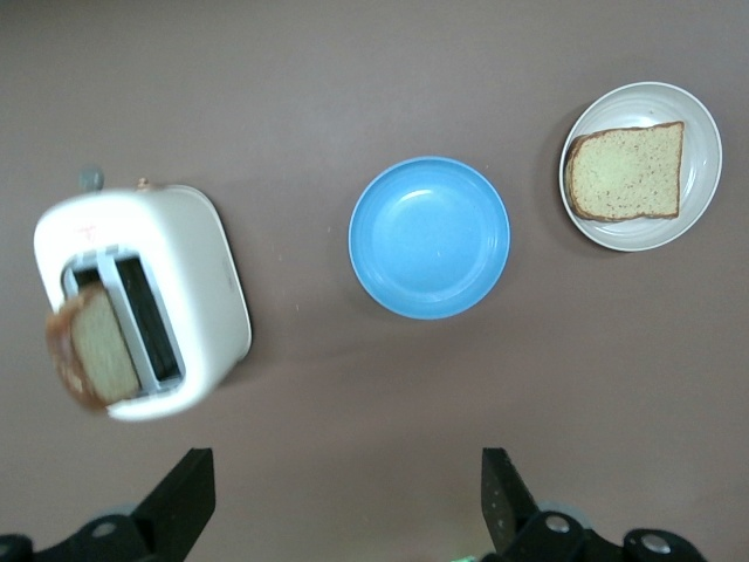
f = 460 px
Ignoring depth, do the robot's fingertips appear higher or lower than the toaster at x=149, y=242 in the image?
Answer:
lower
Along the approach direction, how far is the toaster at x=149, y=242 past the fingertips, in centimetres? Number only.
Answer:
26
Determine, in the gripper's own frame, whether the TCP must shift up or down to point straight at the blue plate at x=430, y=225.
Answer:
up
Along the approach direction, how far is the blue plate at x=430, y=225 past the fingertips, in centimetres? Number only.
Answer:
42
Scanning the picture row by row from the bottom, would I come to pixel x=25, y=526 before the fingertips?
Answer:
yes
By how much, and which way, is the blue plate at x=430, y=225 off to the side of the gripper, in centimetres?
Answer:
7 to the right
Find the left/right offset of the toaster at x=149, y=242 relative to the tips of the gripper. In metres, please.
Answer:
0.20 to the left
